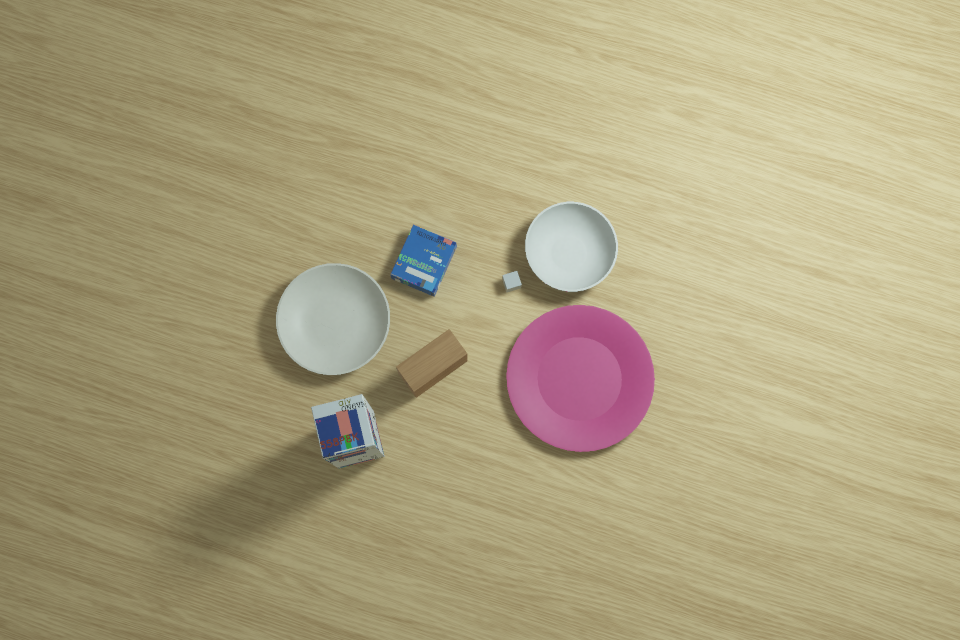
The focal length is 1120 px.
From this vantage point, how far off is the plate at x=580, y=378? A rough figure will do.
Around 5 ft.
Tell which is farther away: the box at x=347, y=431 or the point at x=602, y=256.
The point at x=602, y=256.
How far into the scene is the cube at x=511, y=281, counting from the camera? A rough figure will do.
Around 5 ft.
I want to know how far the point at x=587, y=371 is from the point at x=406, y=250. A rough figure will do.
Around 1 ft.
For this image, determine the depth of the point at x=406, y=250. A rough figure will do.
Around 5 ft.
